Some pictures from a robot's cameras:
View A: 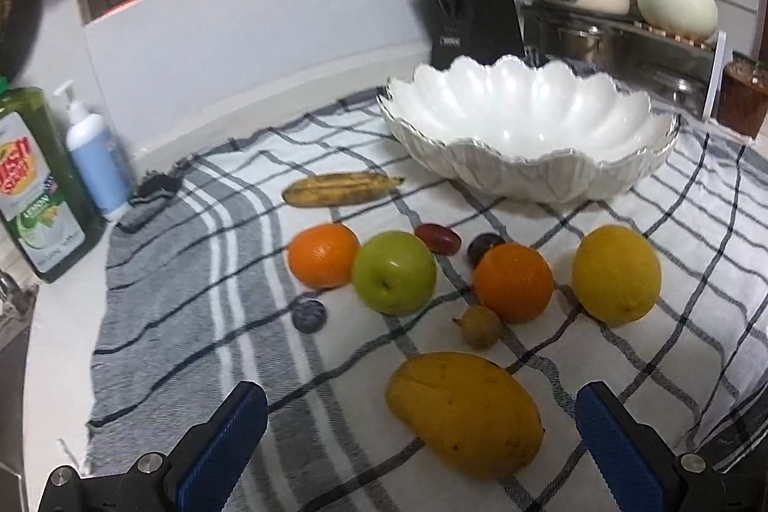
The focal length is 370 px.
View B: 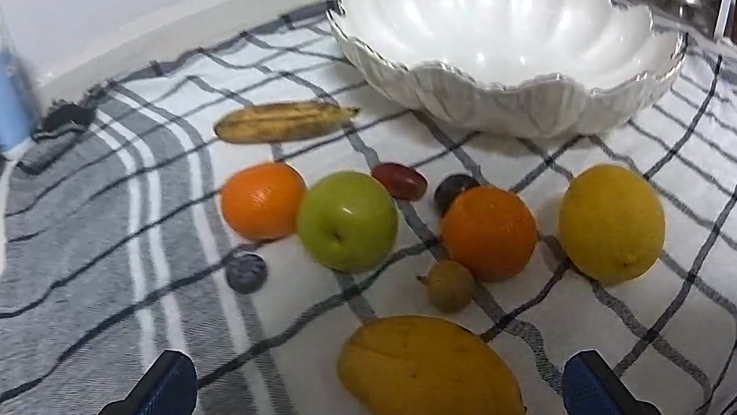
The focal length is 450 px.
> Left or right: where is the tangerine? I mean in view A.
right
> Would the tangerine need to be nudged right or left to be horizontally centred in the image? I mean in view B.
left
